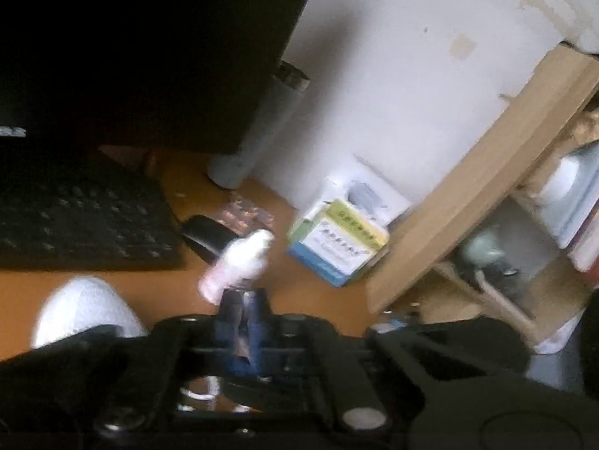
Prompt: Which half of the picture would contain the white shoe, right or left, after a flip that keeps the top and bottom edges where they are?
Response: right

Prompt: Which way in the image would the small white bottle at (236,261) need to slide to cover the white shoe, right or left?
Response: left

